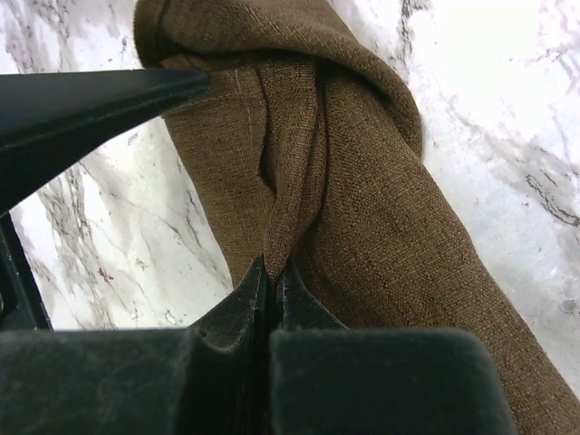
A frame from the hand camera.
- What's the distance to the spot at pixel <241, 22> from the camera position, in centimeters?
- Maybe 11.6 centimeters.
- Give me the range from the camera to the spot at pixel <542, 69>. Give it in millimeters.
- Somewhere near 113 millimeters.
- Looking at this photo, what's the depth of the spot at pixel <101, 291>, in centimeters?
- That's 22.4 centimeters.
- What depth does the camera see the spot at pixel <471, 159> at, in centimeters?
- Approximately 12.4 centimeters.
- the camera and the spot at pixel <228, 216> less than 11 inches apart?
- yes
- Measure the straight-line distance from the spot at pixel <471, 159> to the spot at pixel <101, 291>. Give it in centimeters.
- Around 22.0 centimeters.
